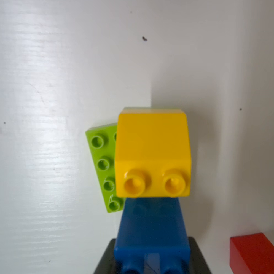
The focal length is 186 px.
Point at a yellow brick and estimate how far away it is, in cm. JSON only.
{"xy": [152, 152], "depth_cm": 8.4}
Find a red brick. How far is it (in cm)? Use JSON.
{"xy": [259, 267], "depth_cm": 14.4}
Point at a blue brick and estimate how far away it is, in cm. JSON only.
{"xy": [151, 229], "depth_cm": 8.3}
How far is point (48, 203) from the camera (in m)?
0.15
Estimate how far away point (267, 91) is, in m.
0.14
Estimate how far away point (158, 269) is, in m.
0.07
